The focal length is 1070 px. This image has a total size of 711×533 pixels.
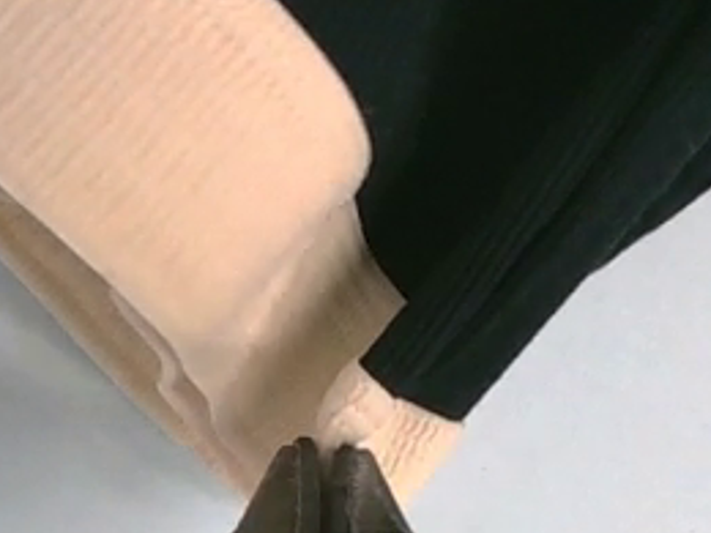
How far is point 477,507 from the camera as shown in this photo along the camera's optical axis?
0.682 ft

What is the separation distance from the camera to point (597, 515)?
21.7cm

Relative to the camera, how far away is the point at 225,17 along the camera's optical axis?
0.461ft

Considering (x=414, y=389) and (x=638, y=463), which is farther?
(x=638, y=463)

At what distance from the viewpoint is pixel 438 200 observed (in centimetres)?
16.2

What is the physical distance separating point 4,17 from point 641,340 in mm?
131

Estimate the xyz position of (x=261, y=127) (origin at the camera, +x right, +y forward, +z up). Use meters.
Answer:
(-0.013, 0.144, 0.018)

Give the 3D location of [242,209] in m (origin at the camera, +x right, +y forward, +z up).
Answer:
(-0.015, 0.144, 0.008)

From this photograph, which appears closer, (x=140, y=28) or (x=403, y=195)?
(x=140, y=28)

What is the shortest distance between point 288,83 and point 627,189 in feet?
0.168

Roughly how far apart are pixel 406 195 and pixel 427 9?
0.089 feet

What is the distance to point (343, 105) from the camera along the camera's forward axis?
148 millimetres

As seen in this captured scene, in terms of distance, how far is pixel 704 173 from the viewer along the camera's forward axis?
188 millimetres

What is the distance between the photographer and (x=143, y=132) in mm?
138

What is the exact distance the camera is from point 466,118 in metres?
0.161

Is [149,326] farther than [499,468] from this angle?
No

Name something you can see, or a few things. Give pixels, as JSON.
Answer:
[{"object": "folded cream band", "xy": [108, 94]}]

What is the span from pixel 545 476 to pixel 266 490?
10.2cm
